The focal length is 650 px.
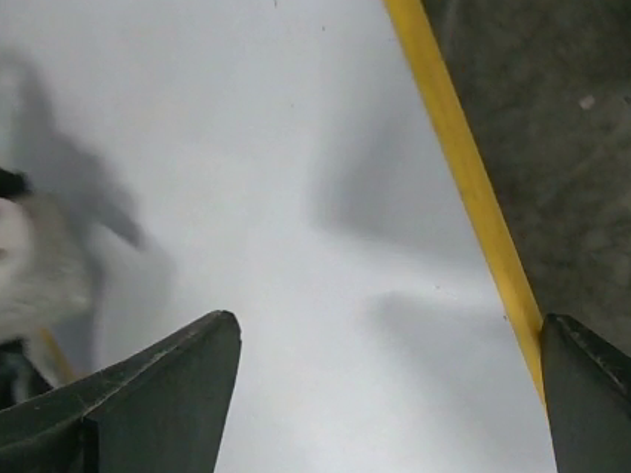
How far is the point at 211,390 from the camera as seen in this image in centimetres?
13.3

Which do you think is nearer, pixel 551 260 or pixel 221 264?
pixel 551 260

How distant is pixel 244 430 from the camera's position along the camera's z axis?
29.4 cm

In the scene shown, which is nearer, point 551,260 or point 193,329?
point 193,329

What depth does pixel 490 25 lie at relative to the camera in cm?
19.9

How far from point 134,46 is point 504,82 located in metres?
0.139

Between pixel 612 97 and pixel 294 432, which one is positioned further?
pixel 294 432

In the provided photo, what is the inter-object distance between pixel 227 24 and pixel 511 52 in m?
0.097

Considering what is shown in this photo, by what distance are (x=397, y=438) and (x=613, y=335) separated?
3.54 inches

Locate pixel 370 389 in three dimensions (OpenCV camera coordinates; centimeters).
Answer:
(2.1, 5.8, 24.3)

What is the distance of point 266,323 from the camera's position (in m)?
0.263

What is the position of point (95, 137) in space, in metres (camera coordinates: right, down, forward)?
(-0.089, -0.041, 0.282)

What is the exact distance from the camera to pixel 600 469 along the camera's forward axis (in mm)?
93

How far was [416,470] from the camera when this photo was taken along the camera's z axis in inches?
9.56

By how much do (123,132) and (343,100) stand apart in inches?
4.18

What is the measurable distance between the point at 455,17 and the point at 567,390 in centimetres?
13.5

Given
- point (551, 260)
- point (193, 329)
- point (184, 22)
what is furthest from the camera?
point (184, 22)

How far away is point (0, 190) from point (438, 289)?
15.3 centimetres

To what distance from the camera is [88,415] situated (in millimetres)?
89

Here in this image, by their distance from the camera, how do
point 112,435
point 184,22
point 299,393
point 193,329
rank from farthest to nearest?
point 299,393 > point 184,22 > point 193,329 > point 112,435

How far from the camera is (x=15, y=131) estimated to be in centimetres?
30.7

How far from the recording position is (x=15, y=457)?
7.2 centimetres

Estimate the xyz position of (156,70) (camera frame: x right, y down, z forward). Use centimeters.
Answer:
(-5.8, -6.2, 25.2)
